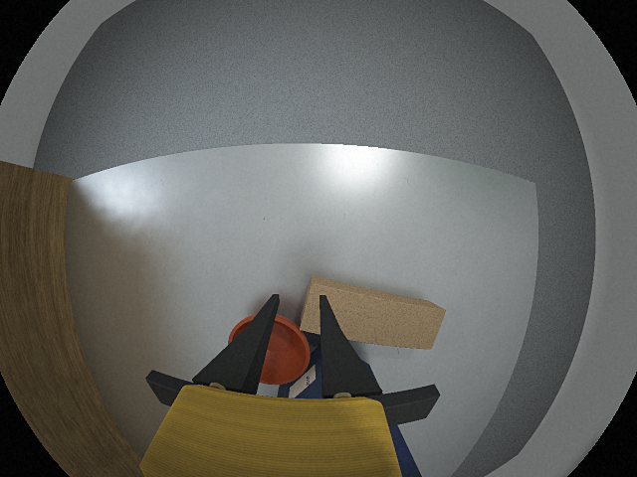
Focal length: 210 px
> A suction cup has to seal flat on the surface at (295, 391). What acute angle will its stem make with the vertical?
90 degrees
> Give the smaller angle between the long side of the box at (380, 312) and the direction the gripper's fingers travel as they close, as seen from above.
14 degrees
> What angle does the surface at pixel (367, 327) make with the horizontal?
0 degrees
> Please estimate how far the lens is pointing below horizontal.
88 degrees
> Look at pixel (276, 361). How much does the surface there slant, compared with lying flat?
50 degrees
